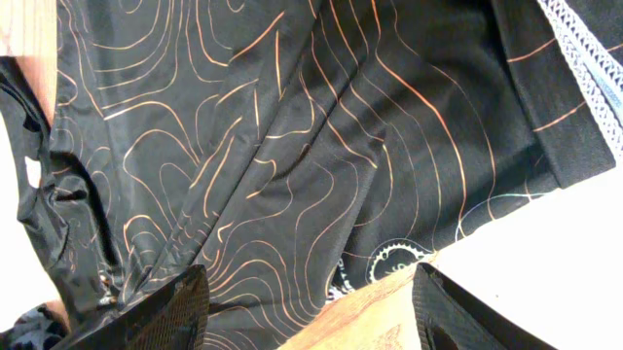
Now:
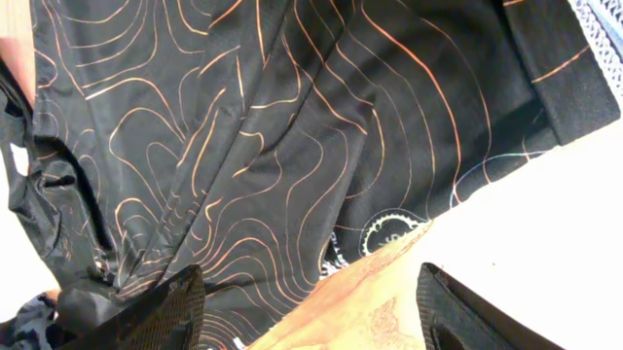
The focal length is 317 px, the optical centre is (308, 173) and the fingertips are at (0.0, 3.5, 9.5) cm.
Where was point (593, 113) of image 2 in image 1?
[591, 162]
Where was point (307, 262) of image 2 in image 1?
[314, 286]
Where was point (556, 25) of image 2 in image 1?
[555, 81]
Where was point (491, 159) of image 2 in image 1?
[494, 198]
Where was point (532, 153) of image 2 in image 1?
[534, 194]
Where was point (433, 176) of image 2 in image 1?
[439, 210]
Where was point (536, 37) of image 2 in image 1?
[537, 91]
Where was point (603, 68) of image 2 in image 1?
[598, 122]
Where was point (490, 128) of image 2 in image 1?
[494, 169]
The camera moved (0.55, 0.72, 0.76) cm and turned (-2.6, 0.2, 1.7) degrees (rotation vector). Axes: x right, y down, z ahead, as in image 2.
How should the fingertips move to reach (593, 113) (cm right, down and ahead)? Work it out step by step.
Match in image 1: (591, 162)
Lens distortion: small
With the camera's turn undone = (591, 162) rotated by (2.6, -0.2, -1.7) degrees = (589, 139)
Parallax in y = 139 − 113 = 26 px
Pixels from centre = 139 − 173 = -34 px
Depth = (focal length × move down − pixels from centre × move ahead) ÷ parallax = (317 × 0.72 − (-34) × 0.76) ÷ 26 = (228.24 − (-25.84)) ÷ 26 = 254.08 ÷ 26 = 9.8 cm
Right of the camera = (x − centre x) × depth ÷ focal length = (593 − 308) × 9.8 ÷ 317 = 8.8 cm
Down from the camera = (y − centre y) × depth ÷ focal length = (113 − 173) × 9.8 ÷ 317 = -1.9 cm
From the fingertips = (right, down, depth) − fingertips = (8.8, -1.9, 9.8) − (0.0, 3.5, 9.5) = (8.8, -5.4, 0.3) cm
Between the fingers? no
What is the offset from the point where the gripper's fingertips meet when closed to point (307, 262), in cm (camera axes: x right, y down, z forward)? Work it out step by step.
Match in image 1: (314, 286)
Lens distortion: small
With the camera's turn undone = (314, 286) rotated by (2.6, -0.2, -1.7) degrees = (316, 270)
Parallax in x = 316 − 307 = 9 px, too small to triangulate
Depth by eye ≈ 19.5 cm
Right of the camera = (x − centre x) × depth ÷ focal length = (307 − 308) × 19.5 ÷ 317 = -0.1 cm
Down from the camera = (y − centre y) × depth ÷ focal length = (262 − 173) × 19.5 ÷ 317 = 5.5 cm
From the fingertips = (right, down, depth) − fingertips = (-0.1, 5.5, 19.5) − (0.0, 3.5, 9.5) = (-0.1, 2.0, 10.0) cm
Between the fingers? no
